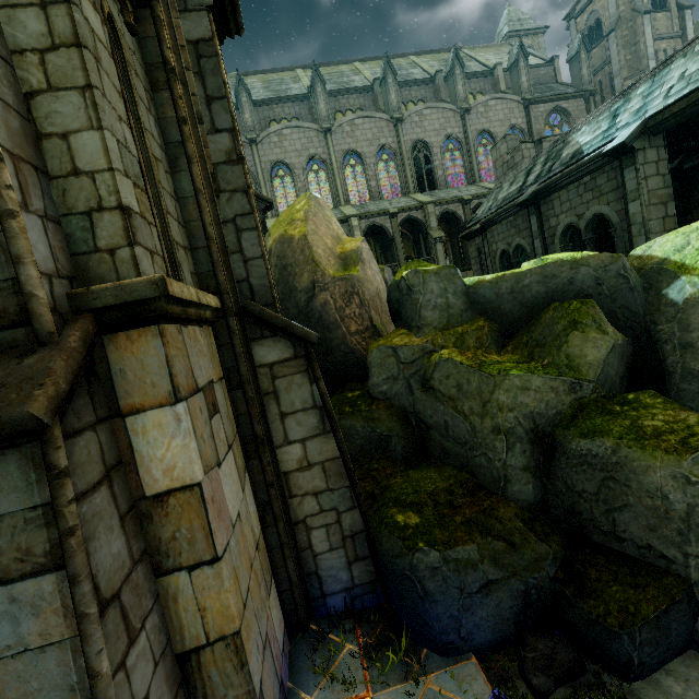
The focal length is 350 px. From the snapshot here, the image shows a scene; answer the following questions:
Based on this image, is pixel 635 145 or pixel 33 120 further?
pixel 635 145

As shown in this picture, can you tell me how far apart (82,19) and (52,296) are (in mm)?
2025

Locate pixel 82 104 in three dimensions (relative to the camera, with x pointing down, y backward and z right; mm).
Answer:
(-1720, -2451, -1873)

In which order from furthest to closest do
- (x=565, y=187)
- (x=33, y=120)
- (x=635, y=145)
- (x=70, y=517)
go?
(x=565, y=187) > (x=635, y=145) > (x=33, y=120) > (x=70, y=517)

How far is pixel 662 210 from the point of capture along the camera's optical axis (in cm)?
909

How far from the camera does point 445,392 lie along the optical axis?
5.14m

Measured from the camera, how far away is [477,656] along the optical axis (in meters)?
3.82

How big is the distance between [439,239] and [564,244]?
590 inches

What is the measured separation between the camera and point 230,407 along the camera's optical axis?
407 centimetres

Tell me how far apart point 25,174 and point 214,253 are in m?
1.86

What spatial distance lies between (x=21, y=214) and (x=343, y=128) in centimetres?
3185

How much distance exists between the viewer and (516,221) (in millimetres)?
14250

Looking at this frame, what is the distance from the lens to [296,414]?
4.41 m

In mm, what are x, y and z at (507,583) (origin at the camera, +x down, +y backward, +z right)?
(2601, -3881, 1752)

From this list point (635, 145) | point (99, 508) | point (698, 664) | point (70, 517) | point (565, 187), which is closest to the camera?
point (70, 517)

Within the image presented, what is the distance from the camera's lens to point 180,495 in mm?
2625

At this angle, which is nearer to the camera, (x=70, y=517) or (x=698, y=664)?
(x=70, y=517)

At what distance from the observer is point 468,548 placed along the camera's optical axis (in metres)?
3.92

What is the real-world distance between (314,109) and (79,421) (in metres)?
35.9

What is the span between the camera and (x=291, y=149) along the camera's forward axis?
28.3 metres

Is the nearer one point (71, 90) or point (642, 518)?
point (71, 90)

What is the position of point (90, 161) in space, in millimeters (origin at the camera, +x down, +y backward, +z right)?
(-1336, -2479, -1840)

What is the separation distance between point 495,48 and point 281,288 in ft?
153
